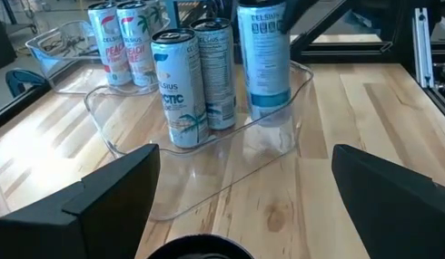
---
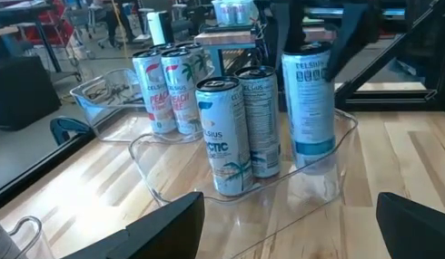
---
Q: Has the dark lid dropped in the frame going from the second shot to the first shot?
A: no
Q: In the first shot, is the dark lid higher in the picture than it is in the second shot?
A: yes
